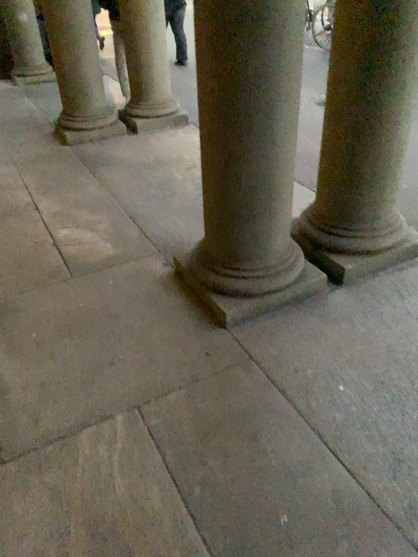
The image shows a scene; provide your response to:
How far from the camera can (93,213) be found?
3127 millimetres

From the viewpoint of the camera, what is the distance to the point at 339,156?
7.34 ft

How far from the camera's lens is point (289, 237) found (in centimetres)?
233

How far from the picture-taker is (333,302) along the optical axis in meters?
2.25

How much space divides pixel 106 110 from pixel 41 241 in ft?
6.97

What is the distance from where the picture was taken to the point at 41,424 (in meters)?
1.70

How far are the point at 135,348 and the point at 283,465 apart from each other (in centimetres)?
81

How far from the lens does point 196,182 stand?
11.3 feet

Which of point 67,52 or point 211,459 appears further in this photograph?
point 67,52

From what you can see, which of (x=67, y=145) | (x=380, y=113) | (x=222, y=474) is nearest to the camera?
(x=222, y=474)

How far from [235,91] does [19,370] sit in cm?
141

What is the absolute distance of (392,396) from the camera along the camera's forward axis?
1.75 meters

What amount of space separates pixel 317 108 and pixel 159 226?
47.4 inches

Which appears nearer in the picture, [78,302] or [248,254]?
[248,254]

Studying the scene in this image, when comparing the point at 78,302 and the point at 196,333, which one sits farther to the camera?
the point at 78,302

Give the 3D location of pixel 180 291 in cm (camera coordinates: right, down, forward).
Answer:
(-14, 10, 235)

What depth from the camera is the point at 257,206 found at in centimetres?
198

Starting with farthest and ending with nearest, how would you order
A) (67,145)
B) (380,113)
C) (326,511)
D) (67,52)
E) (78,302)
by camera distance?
(67,145)
(67,52)
(78,302)
(380,113)
(326,511)

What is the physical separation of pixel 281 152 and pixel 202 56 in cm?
49

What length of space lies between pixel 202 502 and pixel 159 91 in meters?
4.00

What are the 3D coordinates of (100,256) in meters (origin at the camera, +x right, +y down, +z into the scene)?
(-0.62, -0.09, 2.65)

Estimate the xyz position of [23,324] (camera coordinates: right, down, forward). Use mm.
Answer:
(-866, 243, 2178)

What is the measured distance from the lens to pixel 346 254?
94.1 inches
